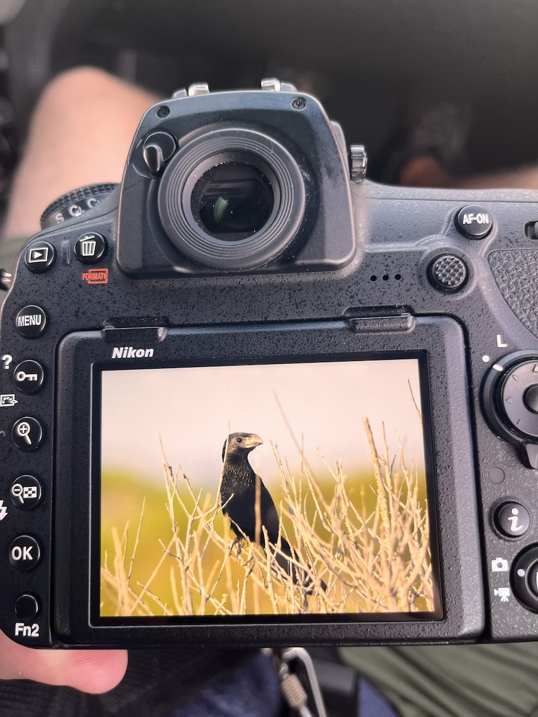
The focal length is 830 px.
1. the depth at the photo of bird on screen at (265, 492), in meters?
Around 0.168 m.
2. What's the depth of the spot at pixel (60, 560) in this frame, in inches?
The depth is 6.7 in.
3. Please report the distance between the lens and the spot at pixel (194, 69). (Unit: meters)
Roughly 0.244 m from the viewpoint.
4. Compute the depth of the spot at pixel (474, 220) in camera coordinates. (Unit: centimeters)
Close to 17.0 cm.
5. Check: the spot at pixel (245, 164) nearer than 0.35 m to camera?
Yes.
